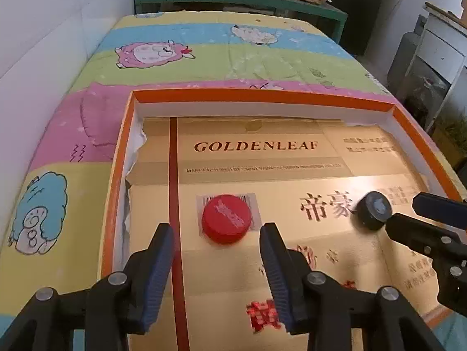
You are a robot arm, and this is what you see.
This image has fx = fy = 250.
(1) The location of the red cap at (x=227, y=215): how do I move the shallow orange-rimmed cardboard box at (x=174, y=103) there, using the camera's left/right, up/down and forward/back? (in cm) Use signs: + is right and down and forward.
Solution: (+4.5, +8.6, -7.4)
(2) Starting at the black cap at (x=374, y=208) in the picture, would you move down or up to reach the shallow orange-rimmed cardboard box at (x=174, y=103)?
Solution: up
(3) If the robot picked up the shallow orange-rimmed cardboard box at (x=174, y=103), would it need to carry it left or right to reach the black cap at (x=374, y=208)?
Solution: right
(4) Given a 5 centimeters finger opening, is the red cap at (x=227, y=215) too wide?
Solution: no
